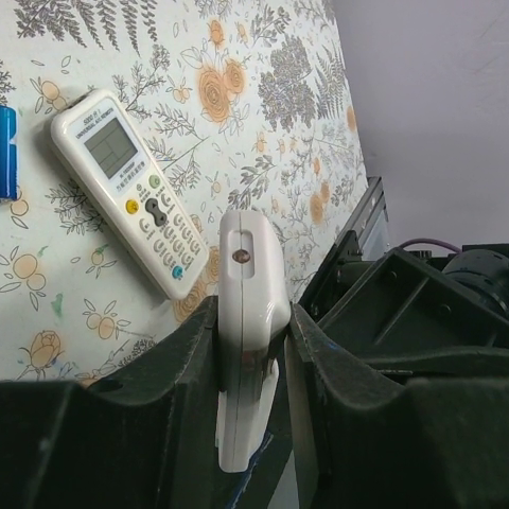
Length of the white remote control at (95,140)?
(A) 129 mm
(B) 399 mm
(C) 73 mm
(D) 227 mm
Answer: A
